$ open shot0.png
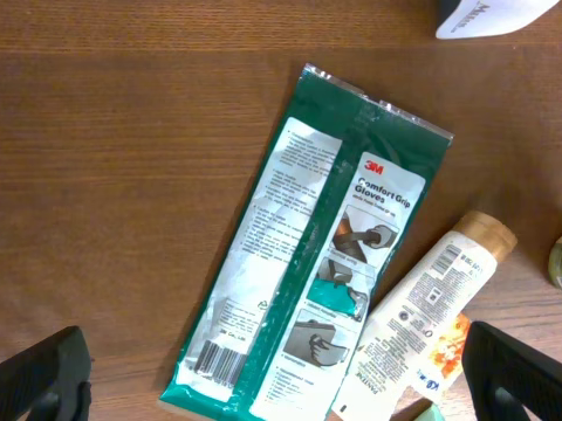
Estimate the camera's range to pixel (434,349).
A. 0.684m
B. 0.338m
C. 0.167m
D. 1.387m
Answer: B. 0.338m
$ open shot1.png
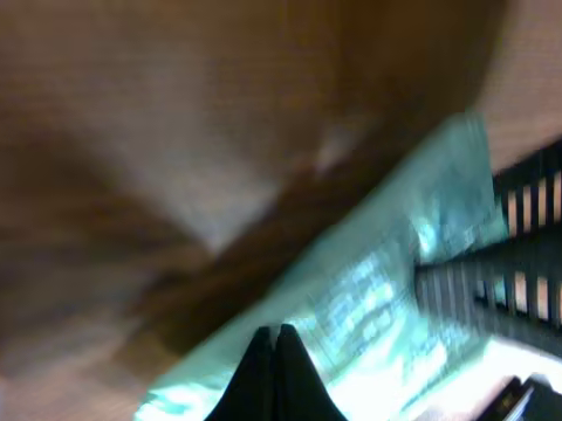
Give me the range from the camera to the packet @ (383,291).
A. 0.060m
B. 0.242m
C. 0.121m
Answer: C. 0.121m
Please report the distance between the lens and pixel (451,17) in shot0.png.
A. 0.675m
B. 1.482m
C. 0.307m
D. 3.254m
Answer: C. 0.307m
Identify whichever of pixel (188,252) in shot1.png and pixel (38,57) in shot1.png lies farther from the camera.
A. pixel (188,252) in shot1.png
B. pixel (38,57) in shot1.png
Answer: A. pixel (188,252) in shot1.png
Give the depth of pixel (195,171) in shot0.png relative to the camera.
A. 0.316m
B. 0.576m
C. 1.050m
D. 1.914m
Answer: A. 0.316m
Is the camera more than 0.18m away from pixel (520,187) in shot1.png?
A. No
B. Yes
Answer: A. No
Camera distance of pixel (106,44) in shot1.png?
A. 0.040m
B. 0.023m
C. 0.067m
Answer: C. 0.067m
